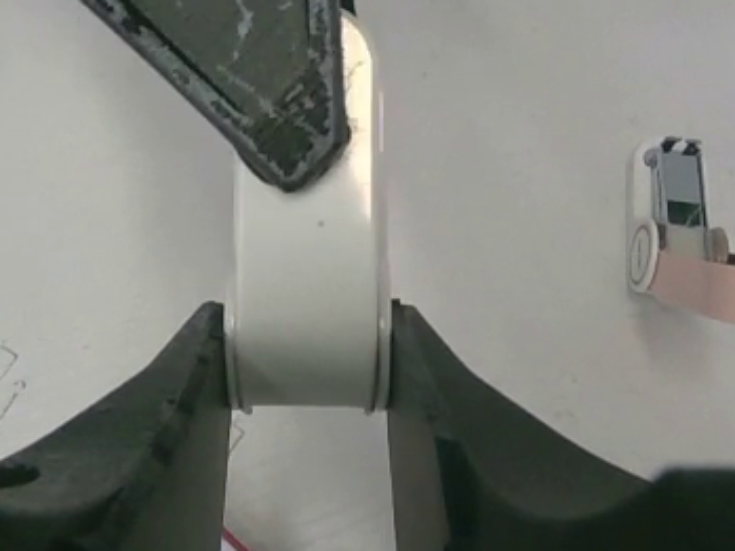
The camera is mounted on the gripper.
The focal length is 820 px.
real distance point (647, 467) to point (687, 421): 0.02m.
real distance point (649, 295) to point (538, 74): 0.10m.
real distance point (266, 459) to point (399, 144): 0.13m.
